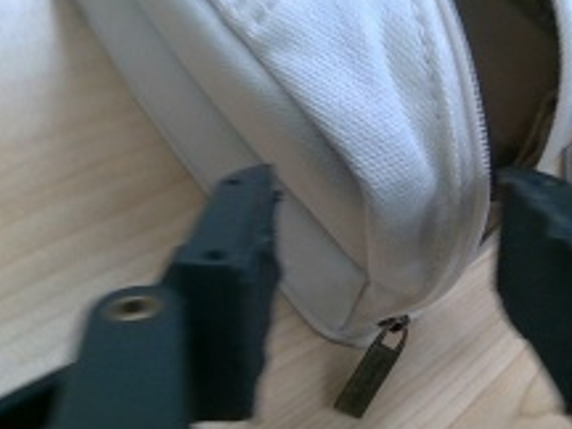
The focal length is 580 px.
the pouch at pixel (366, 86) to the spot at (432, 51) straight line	0.5 inches.
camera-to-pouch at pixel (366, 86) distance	4.3 inches.
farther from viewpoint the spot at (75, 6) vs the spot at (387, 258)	The spot at (75, 6).
